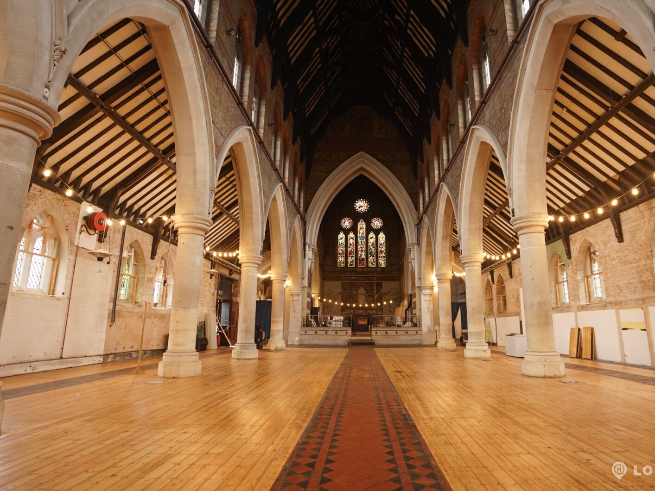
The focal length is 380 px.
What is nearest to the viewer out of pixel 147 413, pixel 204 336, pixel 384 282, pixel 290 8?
pixel 147 413

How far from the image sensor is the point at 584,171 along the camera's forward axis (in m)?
10.2

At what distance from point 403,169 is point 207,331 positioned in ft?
46.3

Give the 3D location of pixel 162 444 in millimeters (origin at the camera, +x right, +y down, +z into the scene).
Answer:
(-1314, 1599, 3182)

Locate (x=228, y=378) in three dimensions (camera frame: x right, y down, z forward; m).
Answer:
(-1.79, 2.44, 7.15)

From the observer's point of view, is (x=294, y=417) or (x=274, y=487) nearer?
(x=274, y=487)

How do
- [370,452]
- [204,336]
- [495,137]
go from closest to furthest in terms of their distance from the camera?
[370,452] → [495,137] → [204,336]

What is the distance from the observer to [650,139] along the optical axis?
789cm

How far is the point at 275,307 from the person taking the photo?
14.7 metres

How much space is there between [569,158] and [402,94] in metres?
13.0

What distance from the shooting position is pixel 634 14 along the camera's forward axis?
13.8 feet

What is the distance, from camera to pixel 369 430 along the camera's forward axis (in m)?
3.52

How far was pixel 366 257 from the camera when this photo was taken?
32.5m

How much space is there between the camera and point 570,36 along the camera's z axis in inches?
255

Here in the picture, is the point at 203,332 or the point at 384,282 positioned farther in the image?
the point at 384,282

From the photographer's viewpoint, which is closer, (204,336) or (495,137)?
(495,137)

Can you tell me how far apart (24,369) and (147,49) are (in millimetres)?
7203

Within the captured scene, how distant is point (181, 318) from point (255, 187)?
5163mm

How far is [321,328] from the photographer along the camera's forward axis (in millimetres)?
19822

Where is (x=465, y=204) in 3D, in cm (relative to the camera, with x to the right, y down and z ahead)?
(412, -121, 1114)

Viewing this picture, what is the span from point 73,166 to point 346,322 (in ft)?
61.4

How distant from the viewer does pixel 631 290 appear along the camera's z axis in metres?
9.84

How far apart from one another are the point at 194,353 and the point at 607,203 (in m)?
11.3
